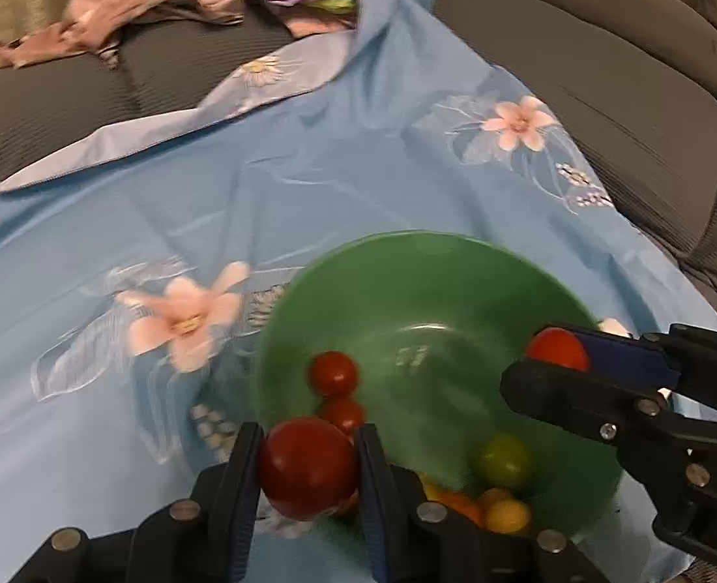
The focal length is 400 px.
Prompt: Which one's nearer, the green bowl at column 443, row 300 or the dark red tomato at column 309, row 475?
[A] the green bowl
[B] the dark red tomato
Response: B

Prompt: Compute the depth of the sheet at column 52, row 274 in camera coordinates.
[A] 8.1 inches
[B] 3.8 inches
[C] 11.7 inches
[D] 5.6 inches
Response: C

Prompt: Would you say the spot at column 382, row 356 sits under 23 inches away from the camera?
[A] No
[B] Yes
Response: B

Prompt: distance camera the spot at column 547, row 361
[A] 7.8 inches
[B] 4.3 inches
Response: B

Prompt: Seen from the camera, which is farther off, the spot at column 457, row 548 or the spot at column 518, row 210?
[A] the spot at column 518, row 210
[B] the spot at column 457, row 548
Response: A

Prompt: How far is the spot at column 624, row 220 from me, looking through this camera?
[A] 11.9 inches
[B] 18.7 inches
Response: B

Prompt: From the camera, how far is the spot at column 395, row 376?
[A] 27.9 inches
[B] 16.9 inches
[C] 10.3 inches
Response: C

